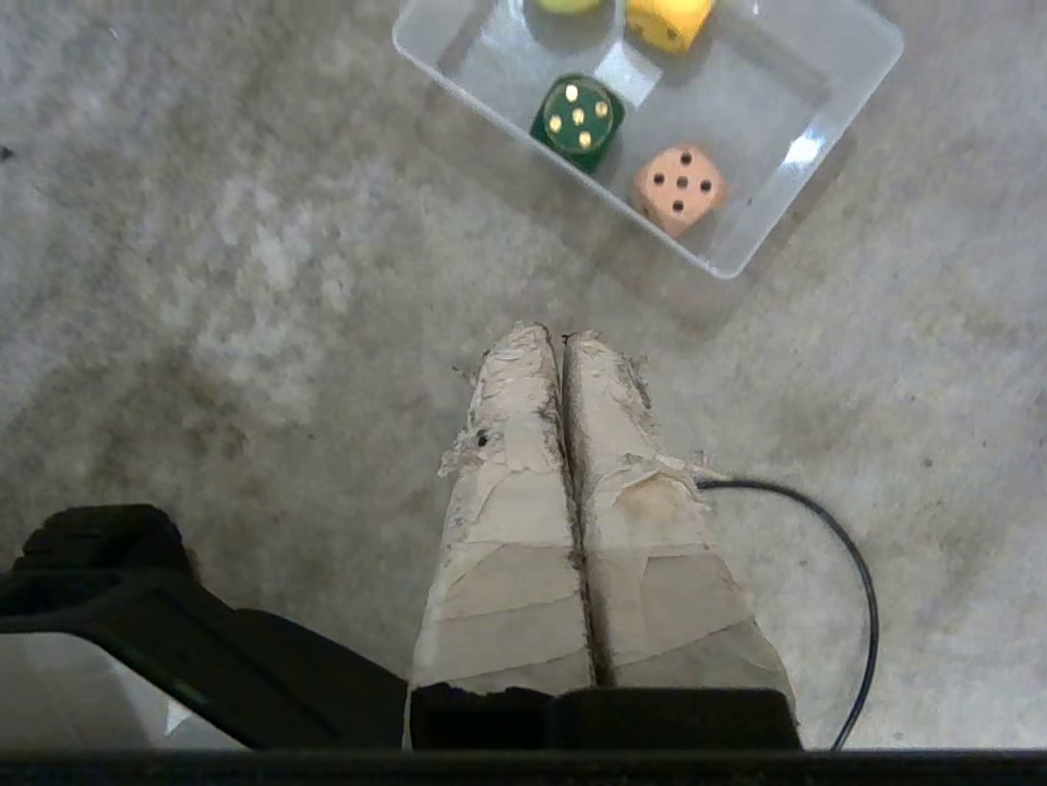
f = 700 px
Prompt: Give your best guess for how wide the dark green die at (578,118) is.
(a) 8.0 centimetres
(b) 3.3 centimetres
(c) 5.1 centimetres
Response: (c)

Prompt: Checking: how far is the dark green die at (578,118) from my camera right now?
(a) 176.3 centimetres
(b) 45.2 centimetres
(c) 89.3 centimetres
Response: (b)

